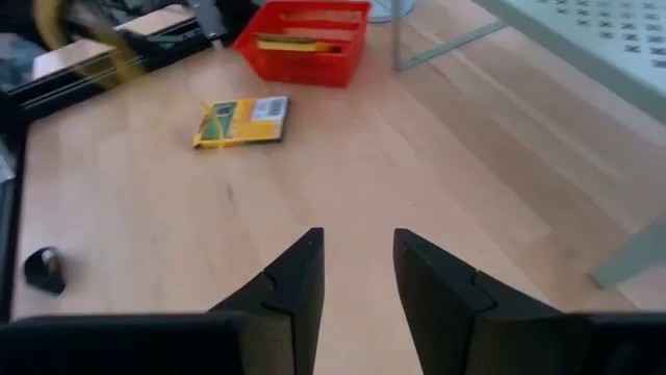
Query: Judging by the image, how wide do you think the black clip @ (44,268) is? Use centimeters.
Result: roughly 3.4 centimeters
